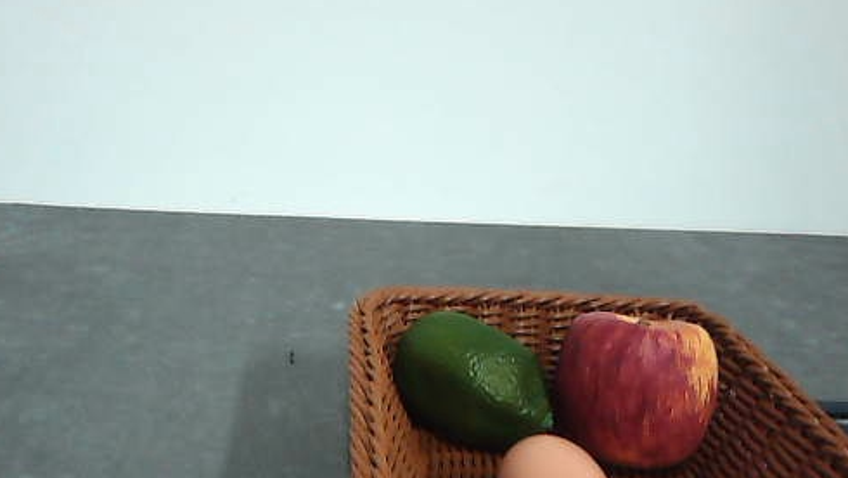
Which has fewer pixel columns between it and the image's left edge: the green avocado or the red apple?
the green avocado
Which way would a fan aimed from the red apple at the green avocado push the air, left or right as seen by the camera?
left
